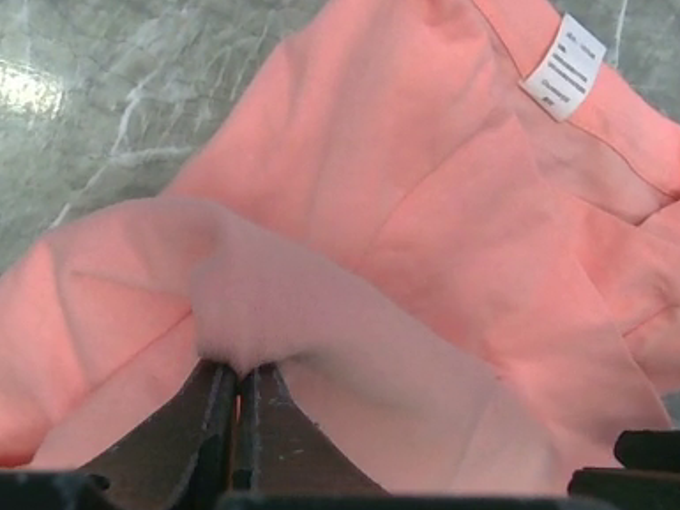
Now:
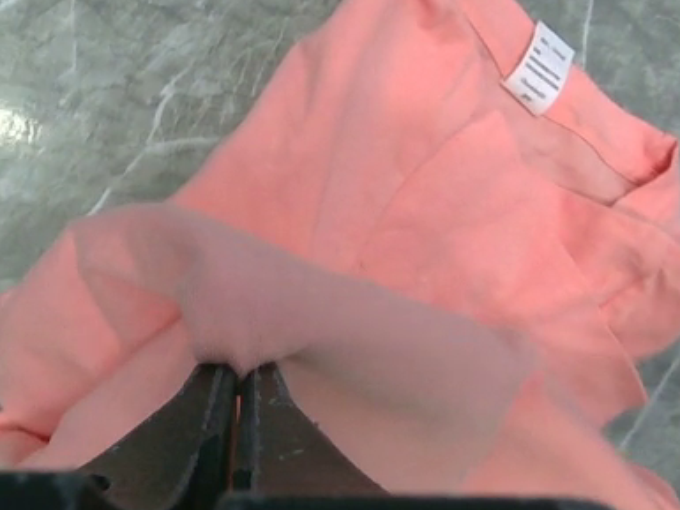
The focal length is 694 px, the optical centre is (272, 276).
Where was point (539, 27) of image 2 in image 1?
[566, 20]
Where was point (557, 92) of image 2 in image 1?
[583, 95]
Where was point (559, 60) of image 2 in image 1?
[587, 59]
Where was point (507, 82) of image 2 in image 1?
[526, 83]
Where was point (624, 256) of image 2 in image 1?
[653, 282]
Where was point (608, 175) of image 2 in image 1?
[639, 188]
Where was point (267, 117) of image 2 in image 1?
[244, 126]
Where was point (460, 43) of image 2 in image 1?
[471, 39]
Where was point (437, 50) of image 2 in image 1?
[443, 48]
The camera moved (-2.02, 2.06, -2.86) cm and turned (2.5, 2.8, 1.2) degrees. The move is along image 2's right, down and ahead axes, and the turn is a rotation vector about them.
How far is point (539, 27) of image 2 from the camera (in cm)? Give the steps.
Same point in image 1: (566, 20)
Lens distortion: small
Without the rotation = (566, 20) rotated by (-2.5, -2.8, -1.2) degrees = (518, 53)
Parallax in y = 53 - 27 = 26 px
Pixels from centre = 53 - 276 = -223 px
Depth = (focal length × move down - pixels from centre × move ahead) / parallax = (694 × 2.06 - (-223) × (-2.86)) / 26 = (1429.64 - 637.78) / 26 = 791.86 / 26 = 30.5 cm
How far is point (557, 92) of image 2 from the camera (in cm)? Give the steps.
Same point in image 1: (583, 95)
Lens distortion: small
Without the rotation = (583, 95) rotated by (-2.5, -2.8, -1.2) degrees = (537, 124)
Parallax in y = 124 - 92 = 32 px
Pixels from centre = 124 - 276 = -152 px
Depth = (focal length × move down - pixels from centre × move ahead) / parallax = (694 × 2.06 - (-152) × (-2.86)) / 32 = (1429.64 - 434.72) / 32 = 994.92 / 32 = 31.1 cm
